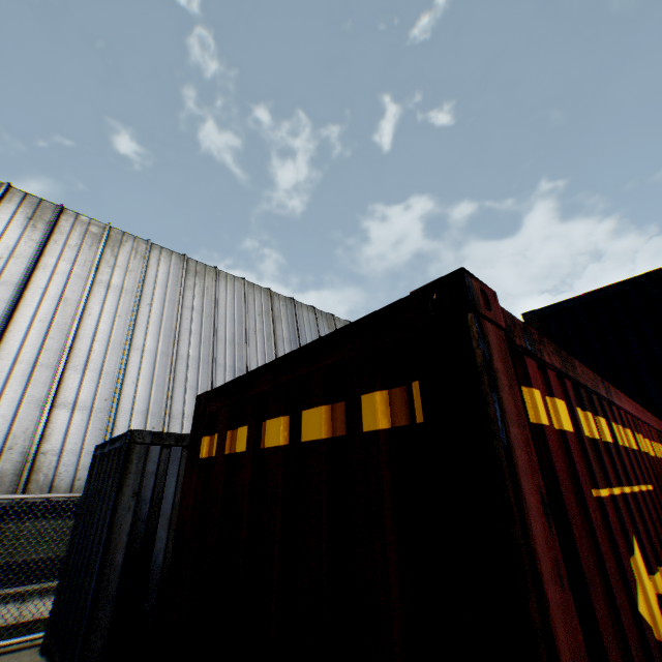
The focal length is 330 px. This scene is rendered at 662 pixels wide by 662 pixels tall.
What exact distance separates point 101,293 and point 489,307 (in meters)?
12.9

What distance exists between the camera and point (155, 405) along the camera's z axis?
10297 millimetres

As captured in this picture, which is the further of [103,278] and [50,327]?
[103,278]

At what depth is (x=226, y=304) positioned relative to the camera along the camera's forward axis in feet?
47.6

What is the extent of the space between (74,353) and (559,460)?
11724 mm

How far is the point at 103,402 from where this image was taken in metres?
9.41

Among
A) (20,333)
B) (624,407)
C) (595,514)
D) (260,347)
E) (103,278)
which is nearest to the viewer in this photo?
(595,514)

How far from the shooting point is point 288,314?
17.0 m

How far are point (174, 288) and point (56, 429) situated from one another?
640 cm

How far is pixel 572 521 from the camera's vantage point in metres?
1.32

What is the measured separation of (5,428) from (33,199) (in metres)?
8.01

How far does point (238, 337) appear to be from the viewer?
45.9 ft

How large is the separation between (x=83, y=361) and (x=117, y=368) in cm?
88

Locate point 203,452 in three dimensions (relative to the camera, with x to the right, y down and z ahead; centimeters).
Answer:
(-101, 96, 261)

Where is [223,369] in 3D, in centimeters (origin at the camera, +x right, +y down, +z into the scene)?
(-409, 148, 1266)

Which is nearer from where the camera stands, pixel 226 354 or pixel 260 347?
pixel 226 354

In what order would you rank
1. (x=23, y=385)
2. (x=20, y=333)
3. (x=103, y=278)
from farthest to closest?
(x=103, y=278) → (x=20, y=333) → (x=23, y=385)

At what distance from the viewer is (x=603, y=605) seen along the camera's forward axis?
1256 mm

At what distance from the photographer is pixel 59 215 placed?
37.9 feet

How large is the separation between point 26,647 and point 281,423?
7.19 metres

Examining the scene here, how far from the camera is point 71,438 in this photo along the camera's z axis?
8.52 m

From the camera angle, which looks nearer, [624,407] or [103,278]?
[624,407]

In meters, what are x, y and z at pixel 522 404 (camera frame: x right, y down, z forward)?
(0.71, 0.27, 1.22)
